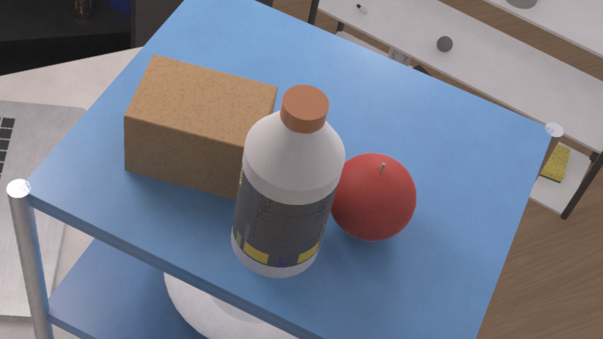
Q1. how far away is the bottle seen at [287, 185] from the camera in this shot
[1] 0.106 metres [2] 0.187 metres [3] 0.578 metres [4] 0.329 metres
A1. 3

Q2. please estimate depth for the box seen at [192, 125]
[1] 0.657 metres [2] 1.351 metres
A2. 1

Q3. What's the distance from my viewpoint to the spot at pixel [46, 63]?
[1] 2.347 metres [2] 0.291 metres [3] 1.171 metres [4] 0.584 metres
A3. 1

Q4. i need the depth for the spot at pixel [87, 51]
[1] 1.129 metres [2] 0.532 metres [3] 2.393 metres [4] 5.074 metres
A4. 3

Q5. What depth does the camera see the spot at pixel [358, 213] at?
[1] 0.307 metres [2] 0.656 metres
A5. 2

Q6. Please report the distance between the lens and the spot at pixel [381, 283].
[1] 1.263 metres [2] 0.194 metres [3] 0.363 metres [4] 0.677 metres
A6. 4

